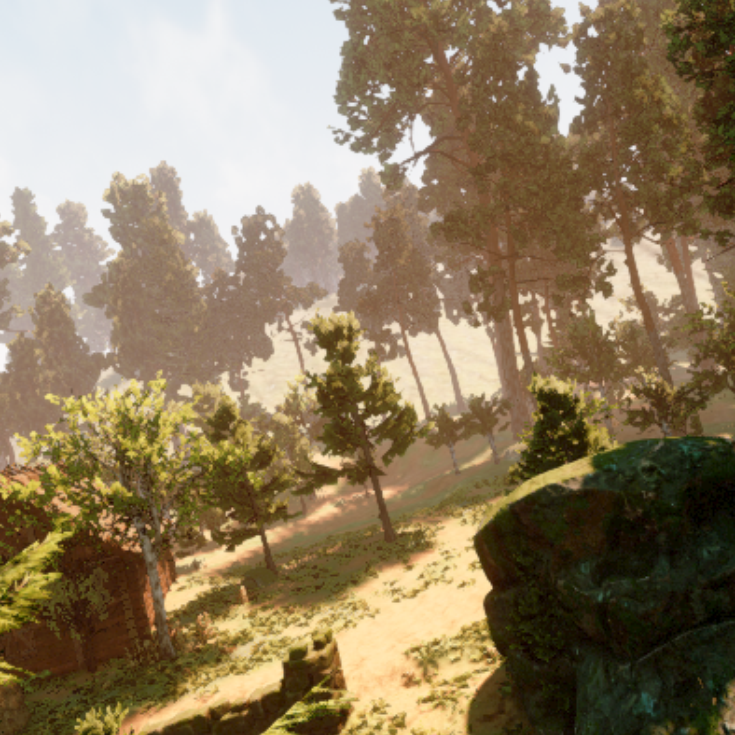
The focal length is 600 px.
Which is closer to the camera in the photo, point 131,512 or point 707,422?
point 131,512

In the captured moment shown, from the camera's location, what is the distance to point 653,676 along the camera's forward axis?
899 cm

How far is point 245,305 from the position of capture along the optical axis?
264ft

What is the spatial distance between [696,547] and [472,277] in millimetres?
37569

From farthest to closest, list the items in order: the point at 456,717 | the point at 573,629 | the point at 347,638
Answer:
the point at 347,638 → the point at 456,717 → the point at 573,629

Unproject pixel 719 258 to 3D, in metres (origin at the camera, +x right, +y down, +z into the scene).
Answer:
(46.88, -14.51, 74.66)

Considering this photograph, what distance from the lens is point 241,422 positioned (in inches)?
1213

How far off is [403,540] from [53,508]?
14701mm

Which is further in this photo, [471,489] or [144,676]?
[471,489]

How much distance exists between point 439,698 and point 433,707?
14.2 inches

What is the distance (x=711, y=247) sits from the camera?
243 feet

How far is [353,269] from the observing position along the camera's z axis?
76.3 m

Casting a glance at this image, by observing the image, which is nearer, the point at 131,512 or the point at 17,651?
the point at 131,512

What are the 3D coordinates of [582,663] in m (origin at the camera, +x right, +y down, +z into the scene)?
(3.75, 5.10, 9.91)

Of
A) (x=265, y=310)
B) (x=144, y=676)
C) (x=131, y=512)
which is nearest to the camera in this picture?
(x=144, y=676)

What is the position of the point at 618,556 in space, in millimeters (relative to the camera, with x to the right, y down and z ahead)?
(4327, 3243, 9786)

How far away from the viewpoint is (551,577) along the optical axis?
10.4 meters

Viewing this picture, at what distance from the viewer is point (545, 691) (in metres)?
10.1

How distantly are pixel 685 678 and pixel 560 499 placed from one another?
3.28 metres

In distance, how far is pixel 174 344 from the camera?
7957 centimetres

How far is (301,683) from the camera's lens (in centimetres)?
1389

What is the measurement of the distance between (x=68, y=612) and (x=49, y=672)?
277 centimetres

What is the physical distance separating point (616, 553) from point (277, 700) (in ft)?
30.2
